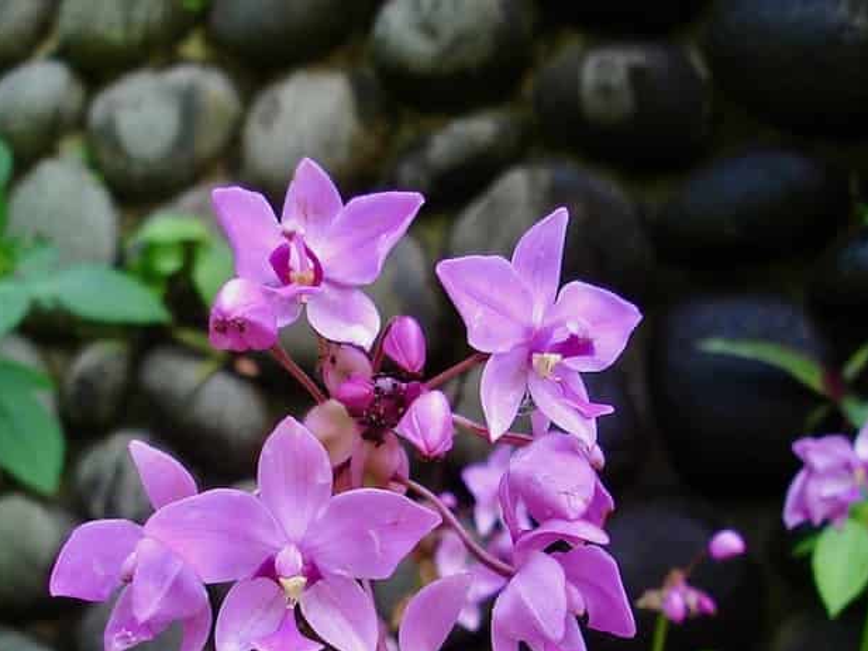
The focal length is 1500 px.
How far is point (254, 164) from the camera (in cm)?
57.6
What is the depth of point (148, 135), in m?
0.606
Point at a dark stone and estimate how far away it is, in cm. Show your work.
Location: (586, 233)
Opposite edges: (472, 200), (651, 248)
Span in the image = √((651 - 472)² + (248 - 200)²) = 185 px
True span ≈ 6.1 cm
Depth = focal length × true span / span in the image = 1500 × 6.1 / 185 = 49.5 cm
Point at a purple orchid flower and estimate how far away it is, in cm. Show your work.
Location: (293, 553)
Opposite edges: (147, 530), (434, 527)
Span in the image = √((434 - 147)² + (530 - 527)²) = 287 px
True span ≈ 4.2 cm
Depth = focal length × true span / span in the image = 1500 × 4.2 / 287 = 22.0 cm
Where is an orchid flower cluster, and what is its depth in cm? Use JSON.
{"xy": [372, 492], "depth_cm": 21.5}
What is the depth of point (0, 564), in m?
0.632
